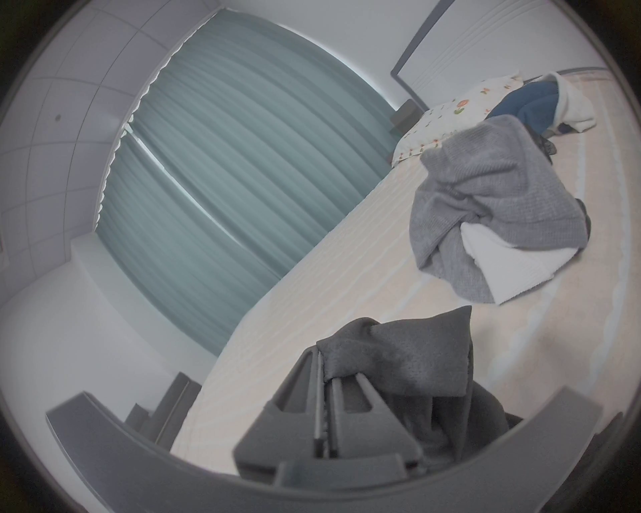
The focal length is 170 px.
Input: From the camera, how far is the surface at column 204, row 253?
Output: The surface at column 204, row 253 sits about 145.0 centimeters away.
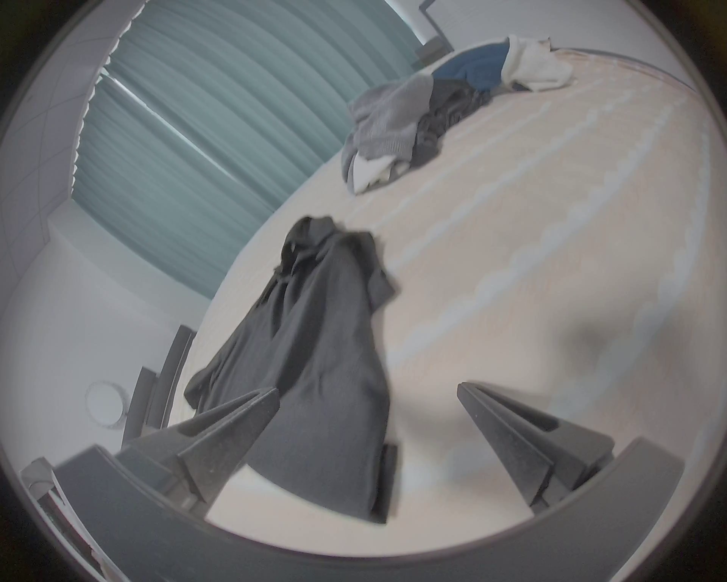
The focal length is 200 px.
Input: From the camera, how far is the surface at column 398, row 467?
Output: The surface at column 398, row 467 sits about 8.4 centimeters away.
